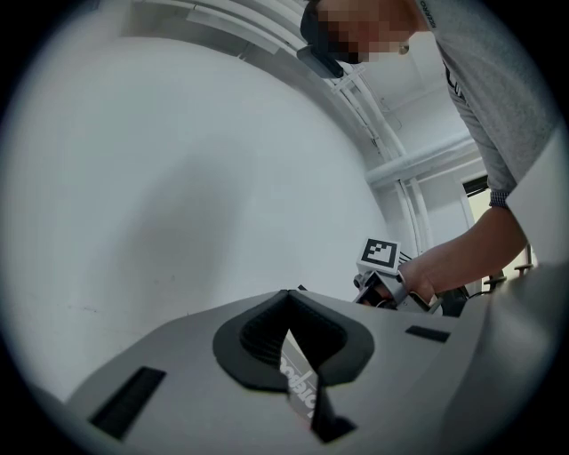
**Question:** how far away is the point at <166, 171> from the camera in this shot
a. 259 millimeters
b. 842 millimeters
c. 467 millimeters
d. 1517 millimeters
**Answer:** a. 259 millimeters

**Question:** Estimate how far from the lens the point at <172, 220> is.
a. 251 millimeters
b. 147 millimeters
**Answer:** a. 251 millimeters

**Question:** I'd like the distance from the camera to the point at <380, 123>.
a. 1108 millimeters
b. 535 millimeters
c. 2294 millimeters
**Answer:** a. 1108 millimeters

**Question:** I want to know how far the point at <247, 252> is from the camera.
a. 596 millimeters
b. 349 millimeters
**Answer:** b. 349 millimeters

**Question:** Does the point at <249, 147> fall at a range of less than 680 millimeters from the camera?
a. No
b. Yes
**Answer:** b. Yes

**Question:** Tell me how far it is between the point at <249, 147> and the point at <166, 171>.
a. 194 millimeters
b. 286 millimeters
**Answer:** b. 286 millimeters

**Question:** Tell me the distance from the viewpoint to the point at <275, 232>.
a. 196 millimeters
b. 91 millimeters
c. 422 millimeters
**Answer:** c. 422 millimeters

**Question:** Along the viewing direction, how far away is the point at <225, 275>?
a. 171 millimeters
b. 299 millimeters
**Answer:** b. 299 millimeters

